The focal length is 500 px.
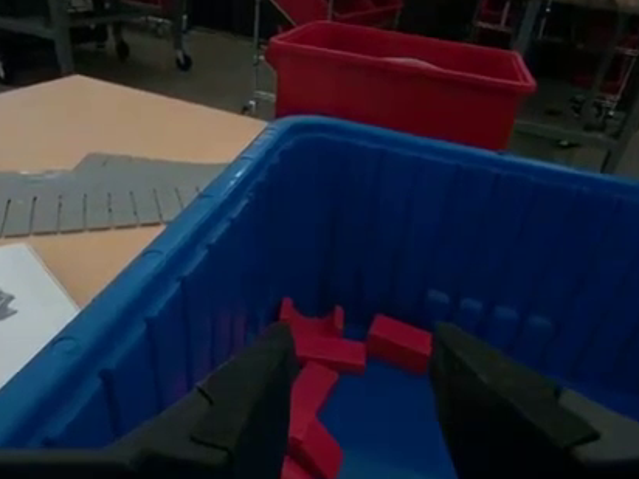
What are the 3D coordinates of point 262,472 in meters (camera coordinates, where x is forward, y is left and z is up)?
(0.074, 0.009, -0.035)

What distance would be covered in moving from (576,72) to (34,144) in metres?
3.55

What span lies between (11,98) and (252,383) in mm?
1166

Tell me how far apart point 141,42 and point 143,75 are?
3.353 feet

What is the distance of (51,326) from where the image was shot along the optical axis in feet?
1.50

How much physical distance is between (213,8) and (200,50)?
3.046ft

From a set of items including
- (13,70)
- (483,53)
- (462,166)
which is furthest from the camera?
(13,70)

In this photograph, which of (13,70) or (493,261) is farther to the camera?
(13,70)

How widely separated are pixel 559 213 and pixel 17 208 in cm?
64.7

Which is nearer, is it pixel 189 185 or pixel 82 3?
pixel 189 185

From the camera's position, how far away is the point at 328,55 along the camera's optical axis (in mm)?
1066

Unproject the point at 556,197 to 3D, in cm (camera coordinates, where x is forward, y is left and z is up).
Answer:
(33.7, -15.9, 2.8)

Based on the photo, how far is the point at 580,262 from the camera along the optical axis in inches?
13.80

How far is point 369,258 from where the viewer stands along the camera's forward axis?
1.301ft

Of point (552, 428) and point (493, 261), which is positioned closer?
point (552, 428)

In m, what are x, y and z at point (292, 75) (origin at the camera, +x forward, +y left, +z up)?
(1.117, 0.060, 0.361)

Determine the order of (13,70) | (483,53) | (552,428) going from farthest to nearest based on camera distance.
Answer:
(13,70)
(483,53)
(552,428)

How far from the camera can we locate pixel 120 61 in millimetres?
3865

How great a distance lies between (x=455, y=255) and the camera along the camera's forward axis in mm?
374

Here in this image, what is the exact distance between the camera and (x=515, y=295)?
0.37 meters

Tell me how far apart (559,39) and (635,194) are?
3.60m

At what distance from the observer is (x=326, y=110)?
1137 millimetres

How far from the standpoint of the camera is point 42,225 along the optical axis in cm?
63.4
